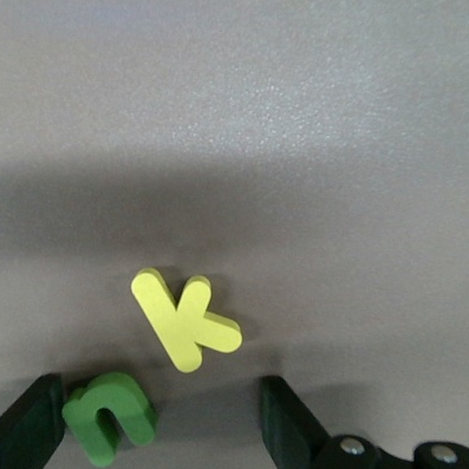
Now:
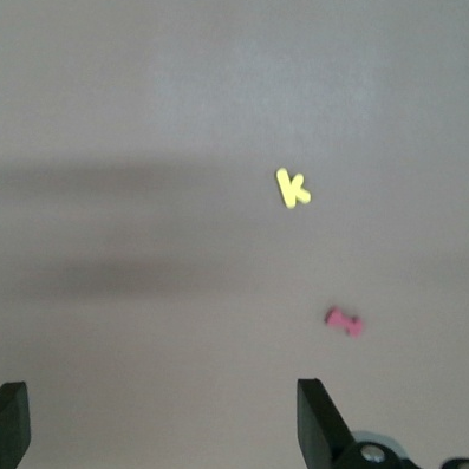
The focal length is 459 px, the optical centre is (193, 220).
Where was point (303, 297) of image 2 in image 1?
out of view
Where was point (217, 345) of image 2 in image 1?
out of view
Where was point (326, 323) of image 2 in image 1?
out of view
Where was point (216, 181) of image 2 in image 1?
out of view
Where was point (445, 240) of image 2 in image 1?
out of view
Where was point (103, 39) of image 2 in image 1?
out of view
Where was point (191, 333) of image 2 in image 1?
out of view
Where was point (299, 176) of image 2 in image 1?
[198, 281]
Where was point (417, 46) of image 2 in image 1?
out of view
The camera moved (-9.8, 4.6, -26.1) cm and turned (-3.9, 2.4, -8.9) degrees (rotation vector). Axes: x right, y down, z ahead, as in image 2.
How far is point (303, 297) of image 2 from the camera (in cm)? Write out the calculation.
In image 1: out of view, so can't triangulate
Depth by eye ≈ 42.1 cm
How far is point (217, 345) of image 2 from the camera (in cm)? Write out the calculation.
In image 1: out of view, so can't triangulate
Depth by eye ≈ 42.9 cm
